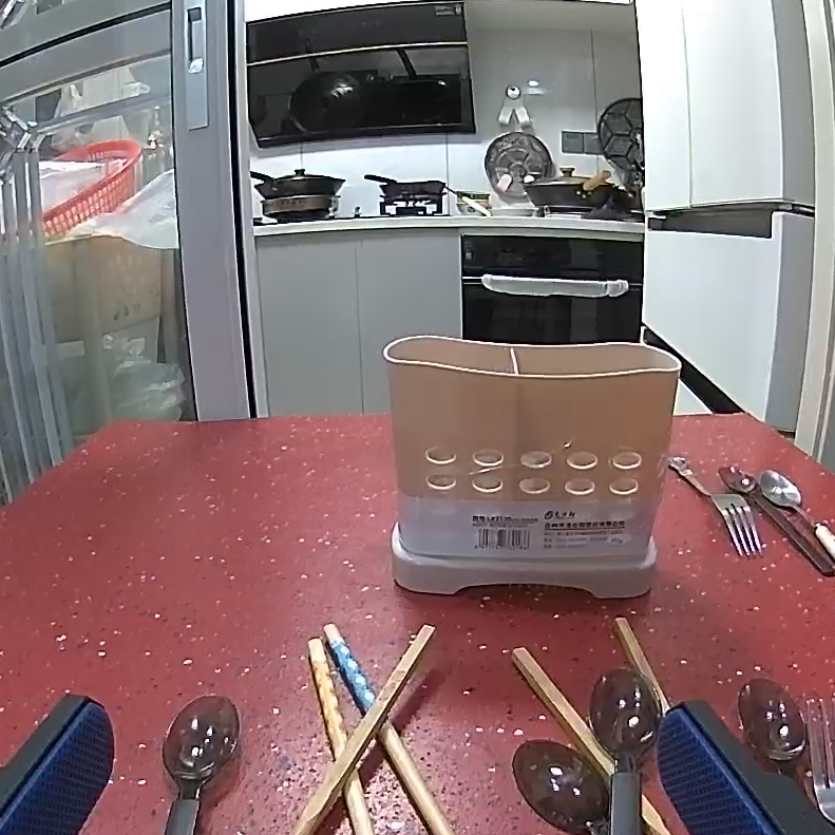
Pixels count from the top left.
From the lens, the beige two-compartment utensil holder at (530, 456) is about 32 centimetres away.
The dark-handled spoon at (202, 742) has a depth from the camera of 24 centimetres.
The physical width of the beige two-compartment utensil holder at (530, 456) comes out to 14 centimetres.
